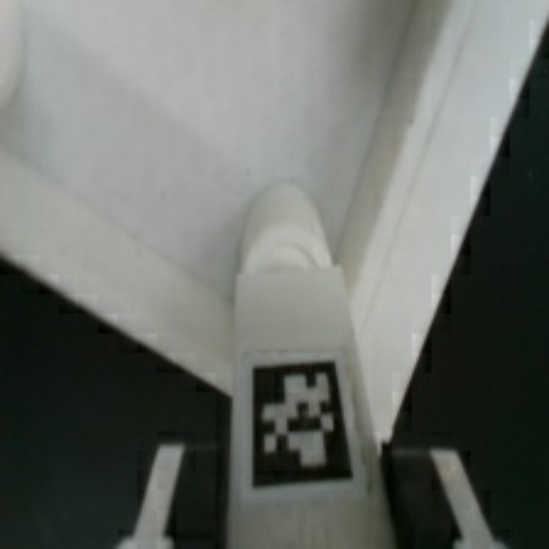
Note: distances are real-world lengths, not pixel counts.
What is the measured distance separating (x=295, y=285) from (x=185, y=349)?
5.1 centimetres

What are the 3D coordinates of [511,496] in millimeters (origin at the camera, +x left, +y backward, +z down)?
(-111, -185, 61)

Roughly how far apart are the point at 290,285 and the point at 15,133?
0.357 feet

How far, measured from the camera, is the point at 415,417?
17.2cm

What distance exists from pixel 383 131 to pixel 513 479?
0.12 metres

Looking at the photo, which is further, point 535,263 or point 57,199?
point 535,263

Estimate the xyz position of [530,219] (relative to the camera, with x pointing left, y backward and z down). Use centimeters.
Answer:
(-10.0, -15.3, -1.1)

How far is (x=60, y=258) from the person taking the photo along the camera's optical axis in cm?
12.1

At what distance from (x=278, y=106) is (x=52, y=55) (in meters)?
0.08

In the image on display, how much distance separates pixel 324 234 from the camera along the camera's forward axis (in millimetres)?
135

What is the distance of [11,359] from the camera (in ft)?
0.52

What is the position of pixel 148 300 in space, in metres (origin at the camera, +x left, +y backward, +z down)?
(0.043, -0.128, 0.006)

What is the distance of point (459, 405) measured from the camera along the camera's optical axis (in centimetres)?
17.1

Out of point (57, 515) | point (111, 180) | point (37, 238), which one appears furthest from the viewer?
point (57, 515)

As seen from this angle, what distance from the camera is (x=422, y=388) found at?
169mm

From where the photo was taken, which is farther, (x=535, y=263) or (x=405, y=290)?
(x=535, y=263)

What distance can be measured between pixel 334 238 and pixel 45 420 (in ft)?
0.42

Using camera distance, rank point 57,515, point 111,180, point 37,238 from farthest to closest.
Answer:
point 57,515
point 111,180
point 37,238

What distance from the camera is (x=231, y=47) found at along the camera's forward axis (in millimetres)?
133

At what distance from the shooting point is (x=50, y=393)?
162 millimetres

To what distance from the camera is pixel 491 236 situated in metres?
0.15

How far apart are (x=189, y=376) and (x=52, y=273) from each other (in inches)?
2.34
